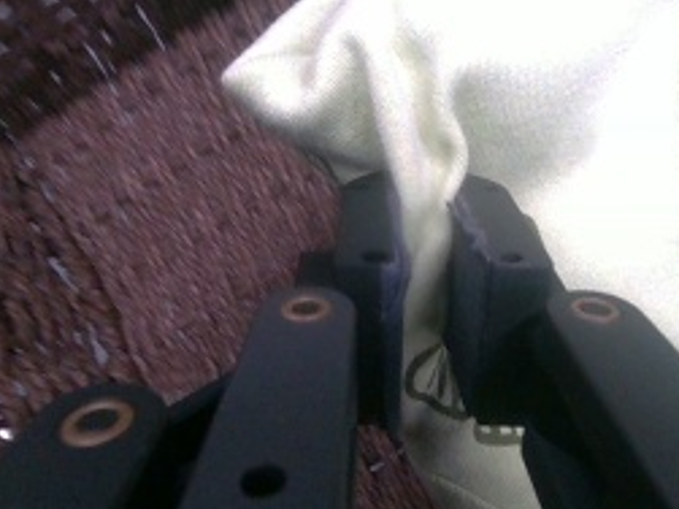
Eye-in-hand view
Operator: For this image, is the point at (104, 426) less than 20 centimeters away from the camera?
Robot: Yep.
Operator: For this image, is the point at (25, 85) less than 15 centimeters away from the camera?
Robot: Nope.
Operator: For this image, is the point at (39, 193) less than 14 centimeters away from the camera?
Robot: Nope.
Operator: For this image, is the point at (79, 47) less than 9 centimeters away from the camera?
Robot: Nope.
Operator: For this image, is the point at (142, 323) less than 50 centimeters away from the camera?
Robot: Yep.
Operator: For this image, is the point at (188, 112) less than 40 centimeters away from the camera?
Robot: Yep.
